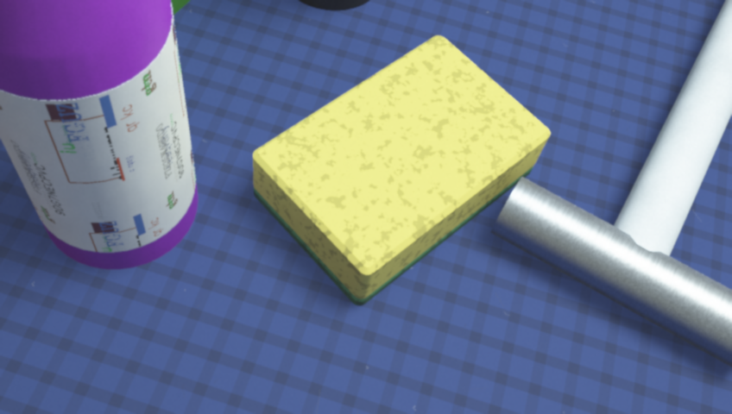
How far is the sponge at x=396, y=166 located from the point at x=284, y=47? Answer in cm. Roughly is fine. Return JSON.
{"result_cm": 10}

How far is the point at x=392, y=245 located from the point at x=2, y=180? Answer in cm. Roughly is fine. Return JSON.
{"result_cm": 16}

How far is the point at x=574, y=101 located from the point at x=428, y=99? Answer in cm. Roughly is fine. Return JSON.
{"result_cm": 9}

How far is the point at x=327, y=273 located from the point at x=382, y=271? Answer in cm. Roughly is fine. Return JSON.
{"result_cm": 3}

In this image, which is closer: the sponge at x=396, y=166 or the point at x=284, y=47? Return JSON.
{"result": "sponge at x=396, y=166"}

